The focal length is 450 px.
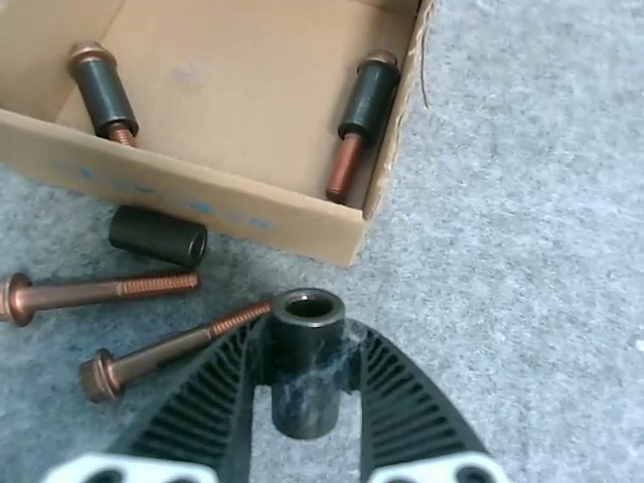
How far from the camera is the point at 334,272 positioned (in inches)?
7.62

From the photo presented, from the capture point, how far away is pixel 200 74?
0.734ft

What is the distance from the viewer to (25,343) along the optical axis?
0.177 metres

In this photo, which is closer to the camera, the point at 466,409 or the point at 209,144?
the point at 466,409

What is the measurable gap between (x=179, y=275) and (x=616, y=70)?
24.2 centimetres

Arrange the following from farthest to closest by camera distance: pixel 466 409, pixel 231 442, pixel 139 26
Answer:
pixel 139 26 → pixel 466 409 → pixel 231 442

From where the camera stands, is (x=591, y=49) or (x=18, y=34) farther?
(x=591, y=49)

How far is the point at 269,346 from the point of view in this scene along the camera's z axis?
11.3 centimetres

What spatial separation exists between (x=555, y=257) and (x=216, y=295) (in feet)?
0.484

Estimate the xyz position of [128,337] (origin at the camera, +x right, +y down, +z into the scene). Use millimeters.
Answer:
(-81, 38, 180)

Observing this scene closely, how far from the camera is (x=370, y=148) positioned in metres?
0.212

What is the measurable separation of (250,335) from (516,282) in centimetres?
13.0

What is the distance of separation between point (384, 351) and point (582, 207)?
0.486 ft

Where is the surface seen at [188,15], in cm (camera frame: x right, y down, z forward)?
(-7.5, -11.7, 23.6)

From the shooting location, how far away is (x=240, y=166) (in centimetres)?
20.7

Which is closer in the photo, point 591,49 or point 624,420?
point 624,420

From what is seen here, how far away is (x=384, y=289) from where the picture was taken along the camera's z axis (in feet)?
0.628

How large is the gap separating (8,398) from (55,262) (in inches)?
2.15

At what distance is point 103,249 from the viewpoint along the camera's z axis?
19.2 cm

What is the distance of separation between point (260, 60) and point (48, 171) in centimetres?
11.0

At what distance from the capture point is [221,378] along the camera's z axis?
0.321ft

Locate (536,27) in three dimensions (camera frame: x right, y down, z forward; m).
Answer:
(0.111, -0.116, 0.248)

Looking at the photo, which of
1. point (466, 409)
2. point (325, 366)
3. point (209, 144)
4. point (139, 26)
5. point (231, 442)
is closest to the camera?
point (231, 442)
